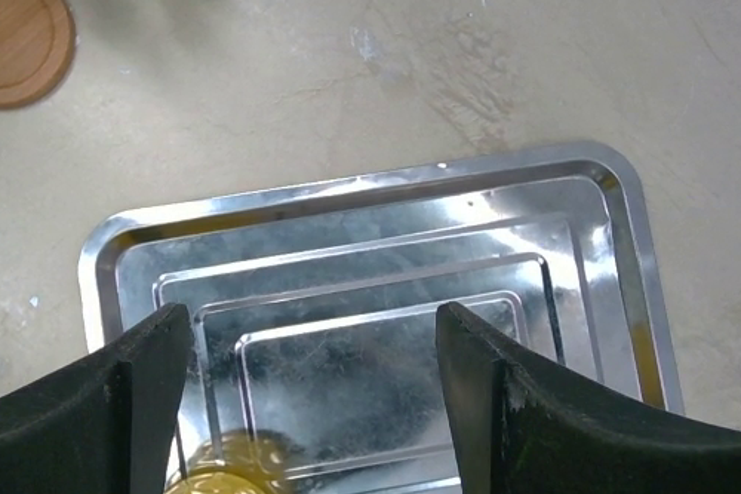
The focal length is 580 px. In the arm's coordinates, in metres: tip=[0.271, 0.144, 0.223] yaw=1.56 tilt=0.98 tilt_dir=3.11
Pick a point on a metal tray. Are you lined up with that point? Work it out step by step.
Metal tray: pixel (311, 284)
Where the gripper would land if it went straight down: (304, 307)
Gap right in the picture ≈ 0.004 m
Gap up in the picture ≈ 0.015 m
Picture right, in the arm's axes = (cos(yaw), sin(yaw)) = (cos(1.56), sin(1.56)) = (0.011, 1.000)
Picture up, in the arm's axes = (-sin(yaw), cos(yaw)) = (-1.000, 0.011)
Move = gap right * picture right + gap up * picture up = 0.004 * (0.011, 1.000) + 0.015 * (-1.000, 0.011) = (-0.015, 0.004) m
Goal = tip + move = (0.271, 0.144) + (-0.015, 0.004) = (0.256, 0.148) m
Length of the move = sqrt((-0.015)^2 + 0.004^2) = 0.016 m
Lined up (within 0.02 m)? 0.016 < 0.02, so yes
